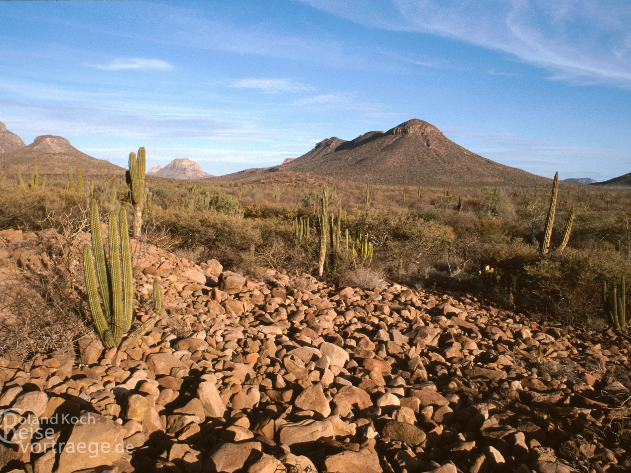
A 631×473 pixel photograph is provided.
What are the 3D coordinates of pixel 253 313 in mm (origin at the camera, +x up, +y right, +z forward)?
(-1238, -1003, 6218)

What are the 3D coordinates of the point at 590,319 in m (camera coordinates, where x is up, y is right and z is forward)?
(-1.47, 4.84, 6.80)

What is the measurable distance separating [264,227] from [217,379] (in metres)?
8.17

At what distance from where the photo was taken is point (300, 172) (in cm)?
5930

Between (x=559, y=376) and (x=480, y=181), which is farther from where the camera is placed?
(x=480, y=181)

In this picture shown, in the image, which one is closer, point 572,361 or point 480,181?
point 572,361

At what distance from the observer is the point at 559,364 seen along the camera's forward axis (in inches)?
204

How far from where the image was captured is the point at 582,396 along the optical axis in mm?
4411

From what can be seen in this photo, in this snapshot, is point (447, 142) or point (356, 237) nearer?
point (356, 237)

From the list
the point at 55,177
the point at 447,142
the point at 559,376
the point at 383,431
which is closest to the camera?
the point at 383,431

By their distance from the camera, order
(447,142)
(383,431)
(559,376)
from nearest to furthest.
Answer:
(383,431) < (559,376) < (447,142)

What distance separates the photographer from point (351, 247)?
415 inches

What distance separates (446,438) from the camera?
361 cm

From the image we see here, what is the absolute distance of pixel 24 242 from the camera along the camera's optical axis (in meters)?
6.54

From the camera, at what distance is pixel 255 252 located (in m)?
9.92

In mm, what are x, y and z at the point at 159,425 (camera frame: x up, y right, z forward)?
(-1546, -1281, 3150)

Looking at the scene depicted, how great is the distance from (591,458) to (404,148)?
6899 cm

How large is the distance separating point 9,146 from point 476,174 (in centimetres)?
6169

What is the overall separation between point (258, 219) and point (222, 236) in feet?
13.8

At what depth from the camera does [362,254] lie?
9.88 m

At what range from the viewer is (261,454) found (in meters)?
2.71

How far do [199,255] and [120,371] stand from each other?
5.86 metres

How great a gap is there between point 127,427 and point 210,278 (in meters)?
4.57
